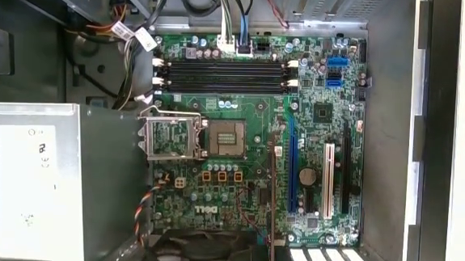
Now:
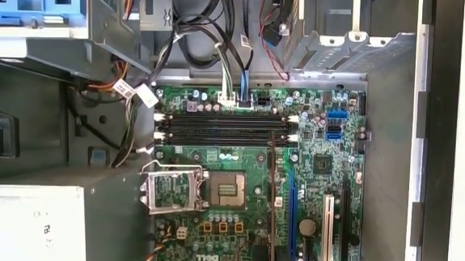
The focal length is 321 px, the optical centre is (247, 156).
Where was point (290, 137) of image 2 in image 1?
[290, 83]
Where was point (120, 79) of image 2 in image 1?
[119, 21]
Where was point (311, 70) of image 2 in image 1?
[311, 18]
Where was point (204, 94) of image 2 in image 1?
[203, 41]
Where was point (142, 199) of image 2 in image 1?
[140, 144]
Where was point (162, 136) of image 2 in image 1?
[160, 82]
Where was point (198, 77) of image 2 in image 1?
[197, 26]
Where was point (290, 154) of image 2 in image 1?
[290, 102]
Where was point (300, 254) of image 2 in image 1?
[300, 203]
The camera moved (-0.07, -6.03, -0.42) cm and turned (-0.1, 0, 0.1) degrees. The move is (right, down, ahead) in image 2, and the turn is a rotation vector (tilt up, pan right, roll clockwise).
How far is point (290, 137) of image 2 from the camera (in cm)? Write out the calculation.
Same point in image 1: (290, 83)
Lens distortion: small
Without the rotation = (290, 83) rotated by (0.1, 0, -0.1) degrees = (290, 82)
Disparity in y = 82 − 137 = -55 px
Pixels from centre = 82 − 156 = -74 px
Depth = (focal length × move down − pixels from centre × move ahead) ÷ disparity = (321 × (-6.03) − (-74) × (-0.42)) ÷ (-55) = (-1935.63 − 31.08) ÷ (-55) = -1966.71 ÷ (-55) = 35.8 cm
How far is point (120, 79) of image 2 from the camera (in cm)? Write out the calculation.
Same point in image 1: (119, 21)
Lens distortion: small
Without the rotation = (119, 21) rotated by (0.1, 0, -0.1) degrees = (119, 21)
Disparity in y = 21 − 79 = -58 px
Pixels from centre = 21 − 156 = -135 px
Depth = (focal length × move down − pixels from centre × move ahead) ÷ disparity = (321 × (-6.03) − (-135) × (-0.42)) ÷ (-58) = (-1935.63 − 56.7) ÷ (-58) = -1992.33 ÷ (-58) = 34.4 cm
